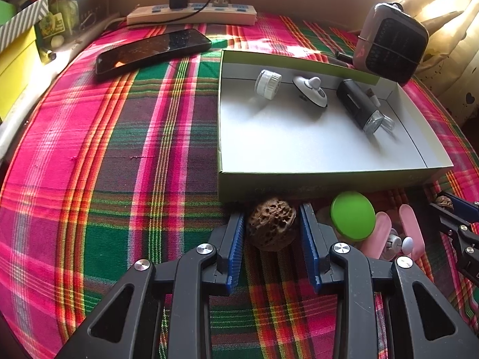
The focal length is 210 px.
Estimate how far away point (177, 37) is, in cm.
24.6
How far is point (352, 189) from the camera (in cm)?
14.9
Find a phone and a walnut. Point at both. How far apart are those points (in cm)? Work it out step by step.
Phone: pixel (152, 50), depth ~ 21.4 cm
Walnut: pixel (272, 222), depth ~ 10.3 cm
Gap in the image plane ~ 22.5 cm
Depth gap = 21.4 - 10.3 = 11.1 cm
Straight-line distance = sqrt(gap in the image plane**2 + depth gap**2) = sqrt(22.5**2 + 11.1**2) = 25.1 cm
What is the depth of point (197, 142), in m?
0.16
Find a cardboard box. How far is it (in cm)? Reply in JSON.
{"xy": [285, 146], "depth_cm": 17.6}
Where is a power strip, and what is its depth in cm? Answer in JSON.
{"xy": [234, 15], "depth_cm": 32.4}
